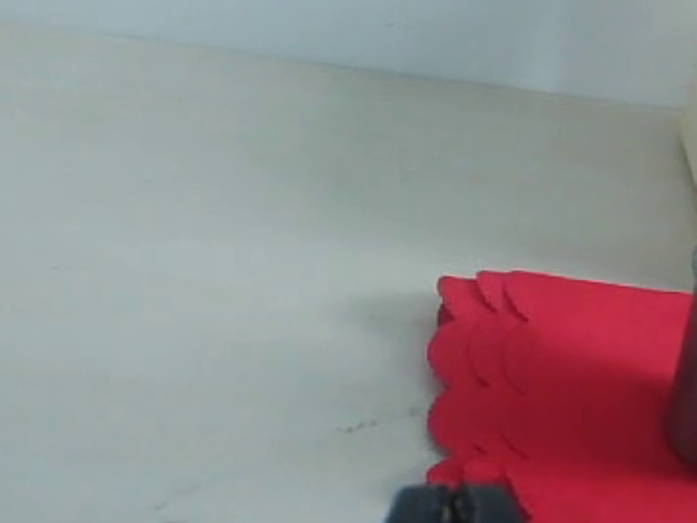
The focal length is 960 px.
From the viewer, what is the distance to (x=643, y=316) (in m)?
0.427

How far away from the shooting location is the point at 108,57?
0.647m

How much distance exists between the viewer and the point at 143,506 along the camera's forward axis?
0.334 meters

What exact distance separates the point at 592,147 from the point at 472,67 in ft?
0.372

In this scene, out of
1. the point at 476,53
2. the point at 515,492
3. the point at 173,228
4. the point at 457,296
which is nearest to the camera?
the point at 515,492

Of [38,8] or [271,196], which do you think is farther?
[38,8]

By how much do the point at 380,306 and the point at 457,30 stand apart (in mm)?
281

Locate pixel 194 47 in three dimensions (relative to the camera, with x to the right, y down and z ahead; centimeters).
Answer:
(-10.2, -14.4, 67.4)

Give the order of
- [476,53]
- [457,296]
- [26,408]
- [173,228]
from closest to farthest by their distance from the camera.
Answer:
1. [26,408]
2. [457,296]
3. [173,228]
4. [476,53]

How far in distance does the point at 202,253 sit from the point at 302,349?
85 mm

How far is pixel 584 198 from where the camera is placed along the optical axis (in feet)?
1.767

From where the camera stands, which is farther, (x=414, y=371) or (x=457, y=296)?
(x=457, y=296)

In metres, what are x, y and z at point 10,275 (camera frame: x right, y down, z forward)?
(-0.146, 0.006, 0.441)

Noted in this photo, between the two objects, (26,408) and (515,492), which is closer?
(515,492)

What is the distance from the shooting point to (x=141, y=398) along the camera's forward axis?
1.242 ft

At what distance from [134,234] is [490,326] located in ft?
0.586

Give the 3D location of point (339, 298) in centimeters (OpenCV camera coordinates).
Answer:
(-0.4, 1.7, 44.2)

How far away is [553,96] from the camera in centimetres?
65.4

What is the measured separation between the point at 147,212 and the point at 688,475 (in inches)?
11.30

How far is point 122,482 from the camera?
342 millimetres

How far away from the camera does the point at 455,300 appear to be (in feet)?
1.427

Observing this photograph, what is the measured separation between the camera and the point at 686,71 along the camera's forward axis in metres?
0.644

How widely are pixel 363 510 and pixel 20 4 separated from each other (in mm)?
482
